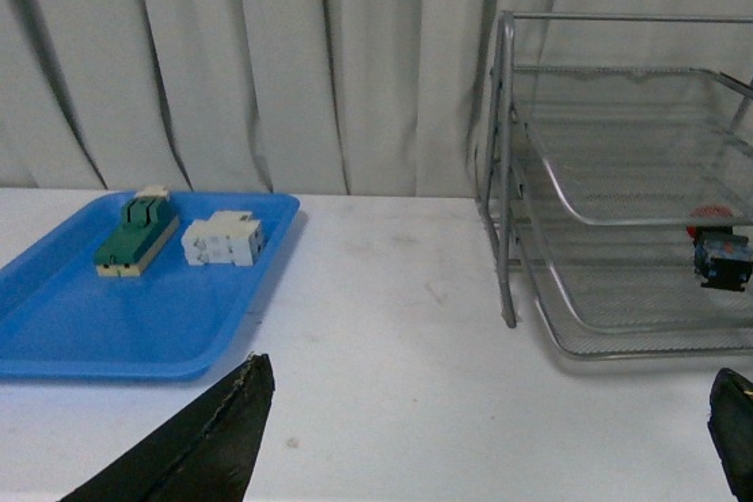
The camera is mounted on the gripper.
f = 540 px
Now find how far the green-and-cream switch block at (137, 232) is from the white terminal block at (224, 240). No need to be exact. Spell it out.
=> Ten centimetres
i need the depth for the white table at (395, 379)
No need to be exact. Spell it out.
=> Forty-six centimetres
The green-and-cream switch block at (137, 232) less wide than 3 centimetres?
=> No
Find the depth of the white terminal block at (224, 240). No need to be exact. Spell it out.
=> Fifty-seven centimetres
